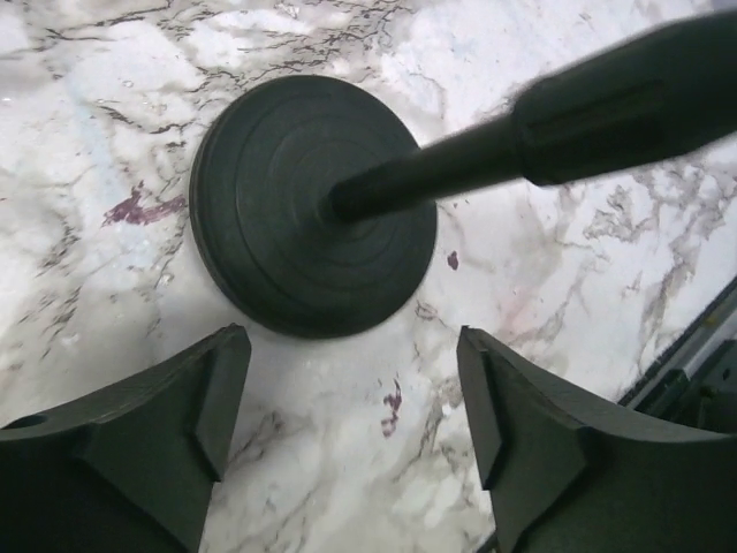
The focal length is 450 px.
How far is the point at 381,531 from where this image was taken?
0.201 m

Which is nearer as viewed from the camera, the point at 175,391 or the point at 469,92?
the point at 175,391

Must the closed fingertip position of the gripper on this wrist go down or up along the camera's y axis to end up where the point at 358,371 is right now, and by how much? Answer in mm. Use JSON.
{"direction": "down", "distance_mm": 21}

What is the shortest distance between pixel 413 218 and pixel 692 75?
13.7 cm

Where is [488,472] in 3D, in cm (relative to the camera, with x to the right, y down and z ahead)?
(3.0, 4.9, 11.5)

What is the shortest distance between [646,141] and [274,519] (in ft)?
0.578

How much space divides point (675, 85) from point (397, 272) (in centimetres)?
13.5

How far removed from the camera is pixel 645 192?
0.353 m

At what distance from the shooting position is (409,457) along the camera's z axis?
213mm

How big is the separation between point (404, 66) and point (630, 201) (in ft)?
0.702

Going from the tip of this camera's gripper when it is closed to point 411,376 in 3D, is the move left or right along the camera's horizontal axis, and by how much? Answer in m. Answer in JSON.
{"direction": "right", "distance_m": 0.026}

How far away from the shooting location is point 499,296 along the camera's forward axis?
254 millimetres

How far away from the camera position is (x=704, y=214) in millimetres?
405

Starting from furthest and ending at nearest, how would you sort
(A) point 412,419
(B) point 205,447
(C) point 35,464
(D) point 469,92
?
(D) point 469,92
(A) point 412,419
(B) point 205,447
(C) point 35,464

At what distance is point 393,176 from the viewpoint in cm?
14.0

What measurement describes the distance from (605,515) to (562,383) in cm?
3.8

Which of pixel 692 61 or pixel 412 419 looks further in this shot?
pixel 412 419

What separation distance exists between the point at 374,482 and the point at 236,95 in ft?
0.579

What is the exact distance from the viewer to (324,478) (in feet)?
0.620

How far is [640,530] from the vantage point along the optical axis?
5.5 cm

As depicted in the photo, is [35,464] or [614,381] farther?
[614,381]

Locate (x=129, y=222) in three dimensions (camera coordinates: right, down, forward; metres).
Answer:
(-0.086, -0.021, 0.159)

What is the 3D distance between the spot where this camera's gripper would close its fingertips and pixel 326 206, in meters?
0.058

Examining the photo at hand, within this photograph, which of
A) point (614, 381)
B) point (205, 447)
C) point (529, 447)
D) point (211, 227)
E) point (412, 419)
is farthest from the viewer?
point (614, 381)

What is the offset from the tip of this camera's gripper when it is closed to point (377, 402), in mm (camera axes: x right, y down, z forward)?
(9, 36, 57)

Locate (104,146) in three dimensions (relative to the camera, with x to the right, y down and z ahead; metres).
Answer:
(-0.094, -0.047, 0.156)

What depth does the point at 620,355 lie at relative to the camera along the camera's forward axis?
313 millimetres
